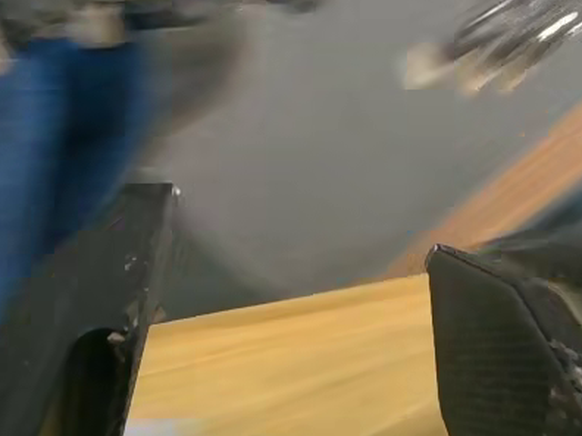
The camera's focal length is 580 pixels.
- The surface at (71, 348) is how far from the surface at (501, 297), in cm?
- 5.6 centimetres.
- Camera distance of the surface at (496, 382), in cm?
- 8.1 centimetres.
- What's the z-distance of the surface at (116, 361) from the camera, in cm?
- 6.4 centimetres.
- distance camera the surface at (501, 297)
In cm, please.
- 8.0 centimetres.
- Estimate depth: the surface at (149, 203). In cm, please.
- 8.4 centimetres.
